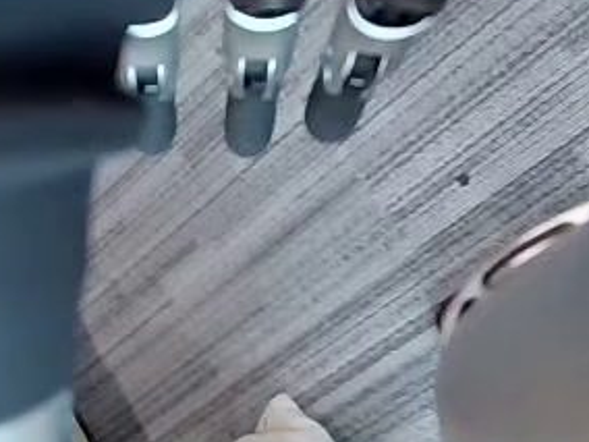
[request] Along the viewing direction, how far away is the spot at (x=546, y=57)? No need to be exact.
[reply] Approximately 62 centimeters.
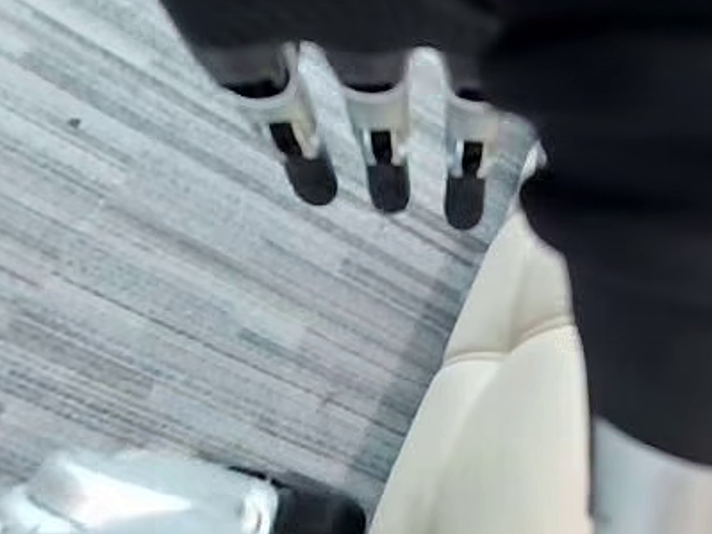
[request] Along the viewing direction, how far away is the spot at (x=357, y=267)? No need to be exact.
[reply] Approximately 67 centimeters.
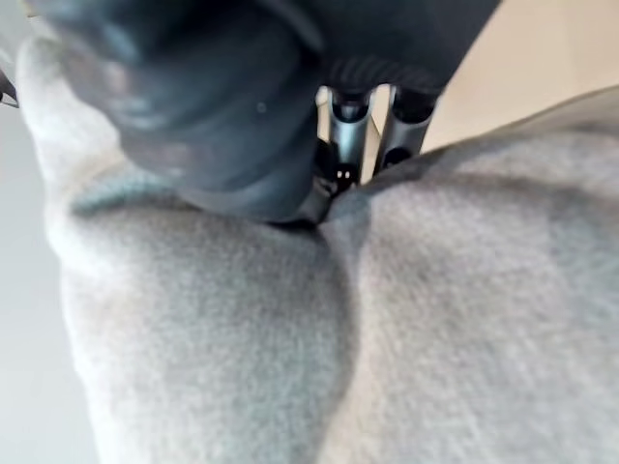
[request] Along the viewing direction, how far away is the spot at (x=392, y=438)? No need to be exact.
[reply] Approximately 7 centimeters.
